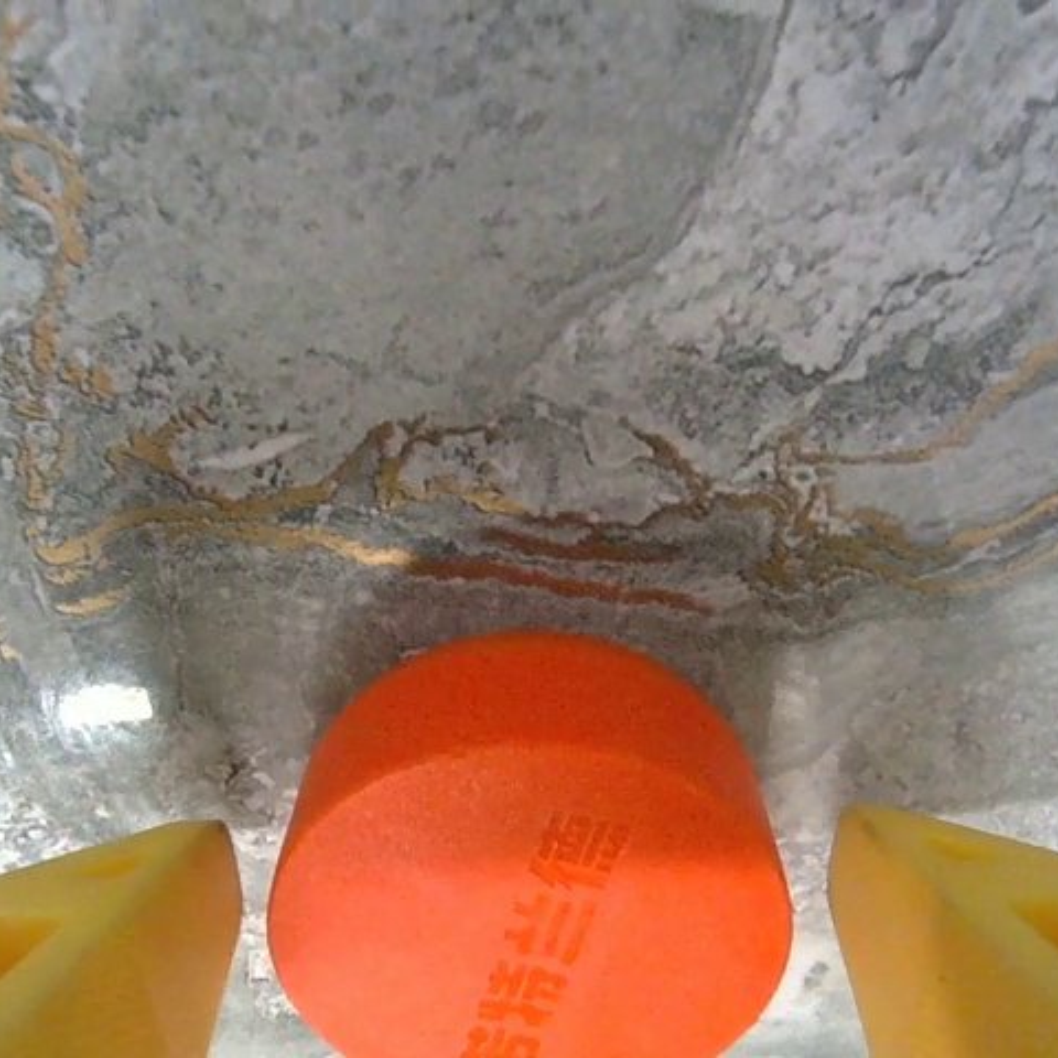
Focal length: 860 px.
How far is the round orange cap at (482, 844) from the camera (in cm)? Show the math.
True span ≈ 4.4 cm
Edges: (285, 844), (774, 844)
Apparent span = 774 - 285 = 489 px
Distance from the camera = focal length · true span / apparent span = 860 · 4.4 / 489 = 7.7 cm
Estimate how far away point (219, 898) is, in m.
0.09
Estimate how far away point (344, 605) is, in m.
0.09
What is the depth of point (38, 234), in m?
0.07
